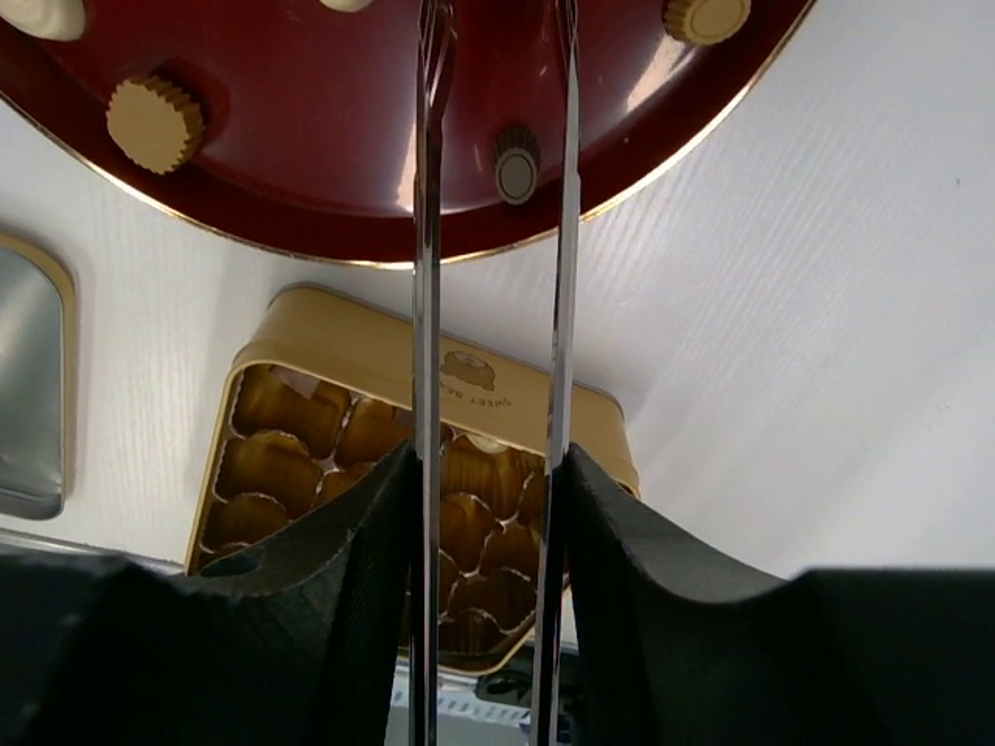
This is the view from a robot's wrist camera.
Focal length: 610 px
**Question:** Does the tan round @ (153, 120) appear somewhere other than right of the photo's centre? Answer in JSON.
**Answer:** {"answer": "yes"}

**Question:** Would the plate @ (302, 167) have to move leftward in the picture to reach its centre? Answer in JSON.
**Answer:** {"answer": "no"}

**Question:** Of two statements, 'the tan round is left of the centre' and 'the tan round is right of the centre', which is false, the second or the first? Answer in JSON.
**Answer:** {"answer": "the second"}

